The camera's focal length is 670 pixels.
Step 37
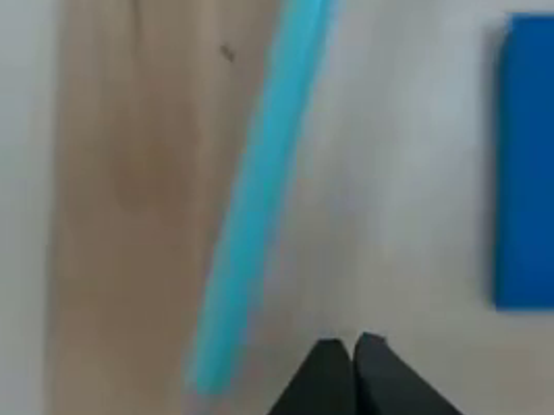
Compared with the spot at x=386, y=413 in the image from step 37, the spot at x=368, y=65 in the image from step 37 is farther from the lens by 3.6 cm.
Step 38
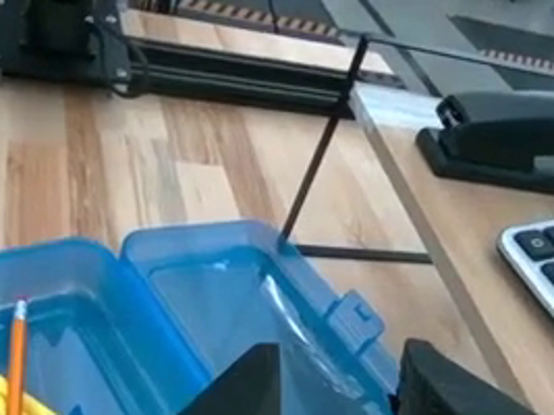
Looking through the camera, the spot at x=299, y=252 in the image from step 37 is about 11.3 cm away.
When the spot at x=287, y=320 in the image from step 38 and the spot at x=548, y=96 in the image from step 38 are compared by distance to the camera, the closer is the spot at x=548, y=96 in the image from step 38.
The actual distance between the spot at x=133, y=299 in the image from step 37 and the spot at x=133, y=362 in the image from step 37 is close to 1.1 cm.
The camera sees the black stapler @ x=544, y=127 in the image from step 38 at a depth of 38.3 cm.
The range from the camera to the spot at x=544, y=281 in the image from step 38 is 30.9 cm.
